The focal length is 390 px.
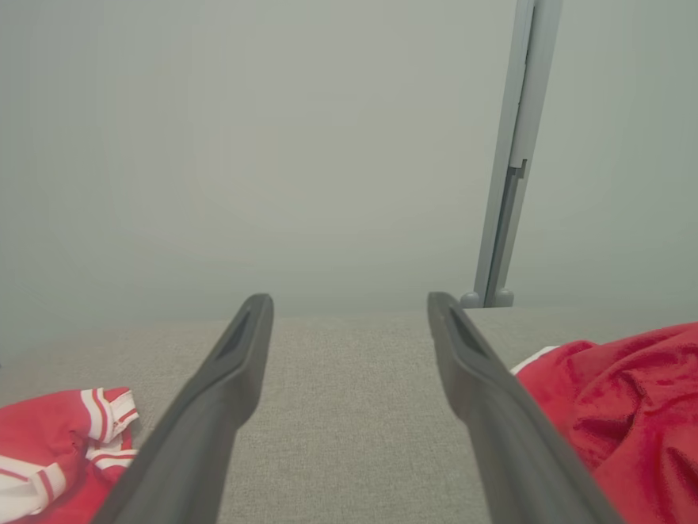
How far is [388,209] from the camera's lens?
708 millimetres

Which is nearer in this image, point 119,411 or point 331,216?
point 119,411

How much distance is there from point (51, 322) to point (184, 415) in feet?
2.759

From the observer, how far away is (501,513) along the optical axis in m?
0.061

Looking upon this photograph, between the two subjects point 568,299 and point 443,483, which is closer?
point 443,483

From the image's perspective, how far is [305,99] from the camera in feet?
2.055

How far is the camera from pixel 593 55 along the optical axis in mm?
633

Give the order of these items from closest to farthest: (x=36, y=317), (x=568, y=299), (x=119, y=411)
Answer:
(x=119, y=411), (x=36, y=317), (x=568, y=299)

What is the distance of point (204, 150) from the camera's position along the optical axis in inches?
25.15

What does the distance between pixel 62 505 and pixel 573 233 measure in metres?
0.848

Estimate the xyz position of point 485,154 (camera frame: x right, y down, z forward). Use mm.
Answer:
(242, -190, 686)

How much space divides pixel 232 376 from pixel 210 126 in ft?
2.069

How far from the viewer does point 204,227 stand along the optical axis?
0.686 m

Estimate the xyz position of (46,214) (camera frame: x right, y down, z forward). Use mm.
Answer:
(-501, -79, 647)

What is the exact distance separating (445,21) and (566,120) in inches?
10.79

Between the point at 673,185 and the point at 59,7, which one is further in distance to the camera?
the point at 673,185

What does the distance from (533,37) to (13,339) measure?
1.071 meters

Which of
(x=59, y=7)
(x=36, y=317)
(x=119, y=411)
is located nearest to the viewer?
(x=119, y=411)

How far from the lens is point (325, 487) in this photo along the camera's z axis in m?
0.250

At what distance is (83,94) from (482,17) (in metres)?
0.619

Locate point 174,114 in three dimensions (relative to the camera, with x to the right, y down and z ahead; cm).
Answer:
(-26.9, -22.9, 61.4)

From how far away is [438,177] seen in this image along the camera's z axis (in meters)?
0.694

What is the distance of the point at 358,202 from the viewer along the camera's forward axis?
0.698 metres
